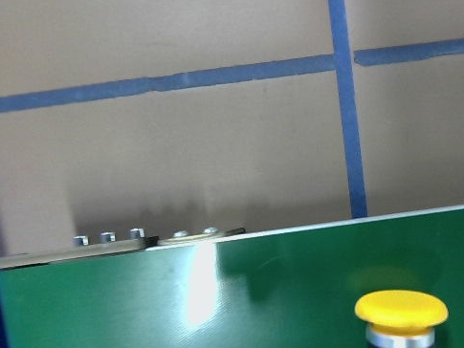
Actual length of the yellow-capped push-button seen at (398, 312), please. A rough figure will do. 4 centimeters
